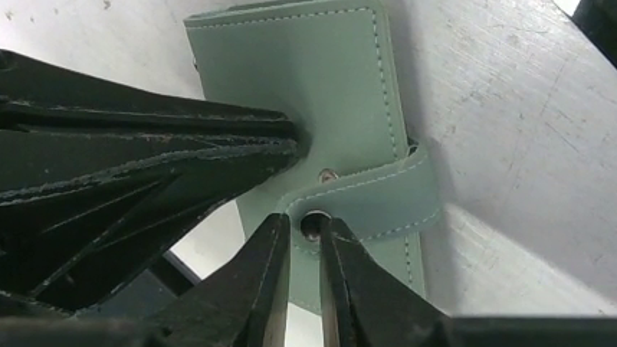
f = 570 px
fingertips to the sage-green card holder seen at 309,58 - 4.6 centimetres
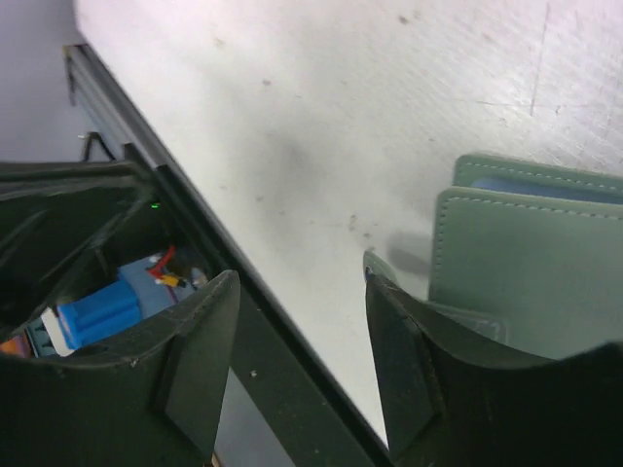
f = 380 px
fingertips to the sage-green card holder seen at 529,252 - 7.8 centimetres
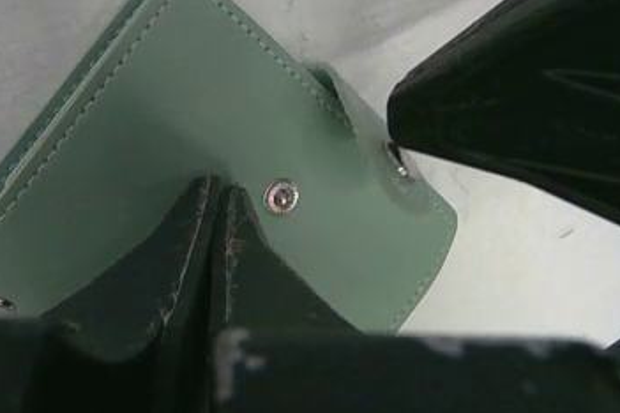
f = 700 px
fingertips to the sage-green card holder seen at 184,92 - 2.4 centimetres
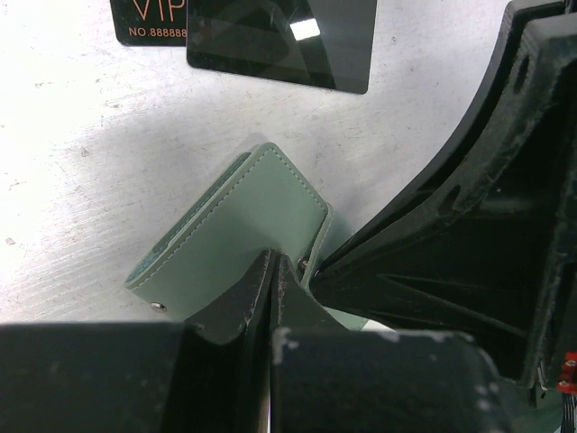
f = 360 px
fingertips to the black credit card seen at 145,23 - 10.2 centimetres
